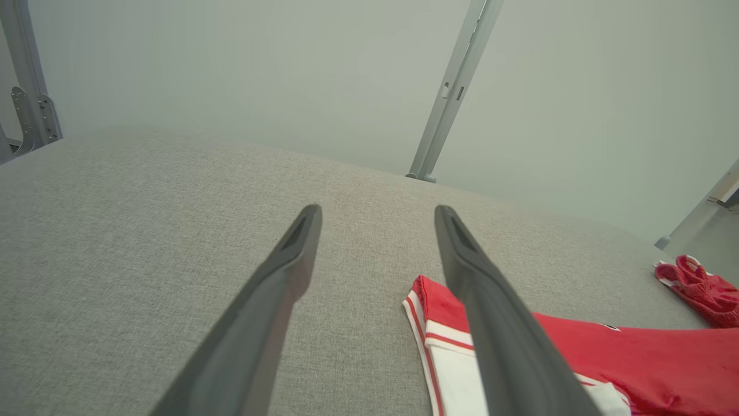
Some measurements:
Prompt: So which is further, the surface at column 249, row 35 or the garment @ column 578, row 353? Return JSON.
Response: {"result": "surface at column 249, row 35"}

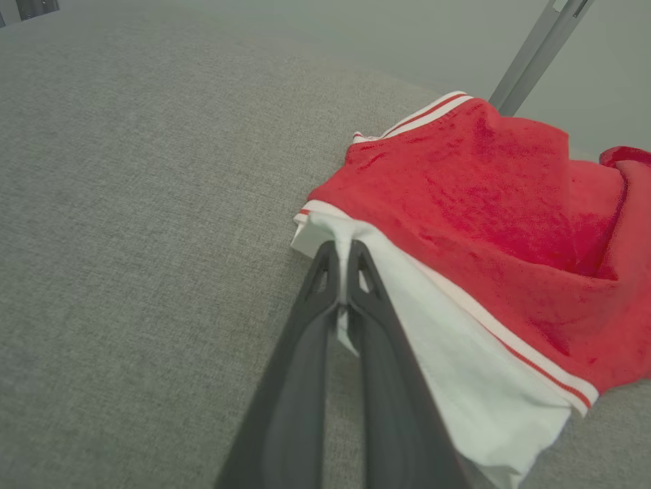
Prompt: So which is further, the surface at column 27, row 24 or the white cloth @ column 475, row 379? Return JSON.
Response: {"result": "surface at column 27, row 24"}

